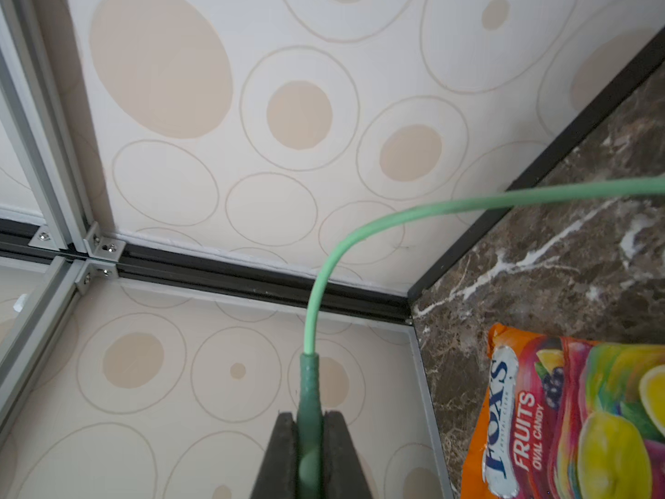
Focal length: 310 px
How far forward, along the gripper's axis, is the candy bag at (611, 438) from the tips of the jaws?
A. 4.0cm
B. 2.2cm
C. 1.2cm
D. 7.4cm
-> A. 4.0cm
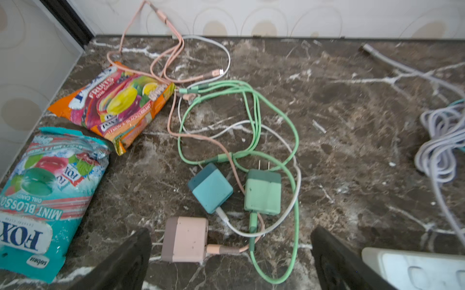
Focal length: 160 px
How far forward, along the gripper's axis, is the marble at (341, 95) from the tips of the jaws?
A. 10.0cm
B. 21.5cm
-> B. 21.5cm
